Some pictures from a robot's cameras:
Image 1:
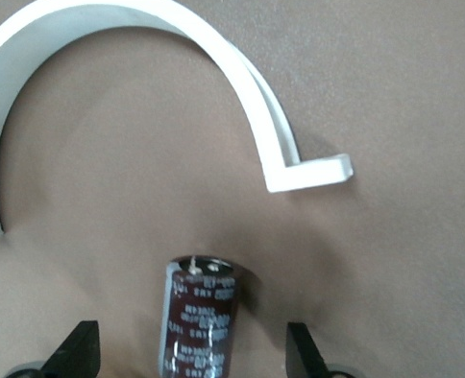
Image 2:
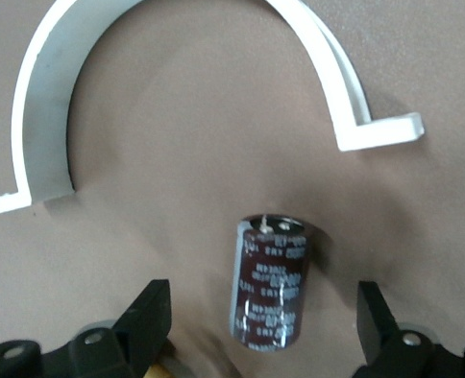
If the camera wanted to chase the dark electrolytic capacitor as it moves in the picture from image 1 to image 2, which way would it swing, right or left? right
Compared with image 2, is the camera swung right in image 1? yes
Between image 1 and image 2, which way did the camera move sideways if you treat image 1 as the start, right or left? left
